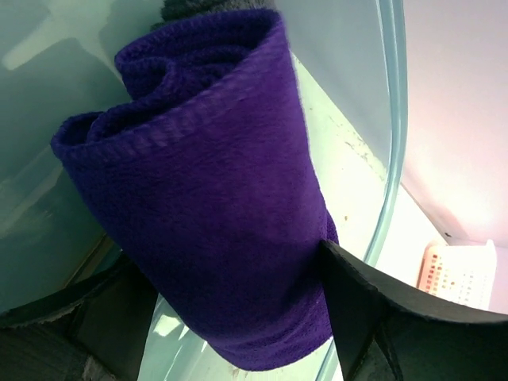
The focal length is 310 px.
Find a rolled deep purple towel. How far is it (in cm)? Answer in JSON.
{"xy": [207, 182], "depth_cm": 7.5}
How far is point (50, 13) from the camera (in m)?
0.114
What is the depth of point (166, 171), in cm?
6.9
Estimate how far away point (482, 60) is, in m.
0.215
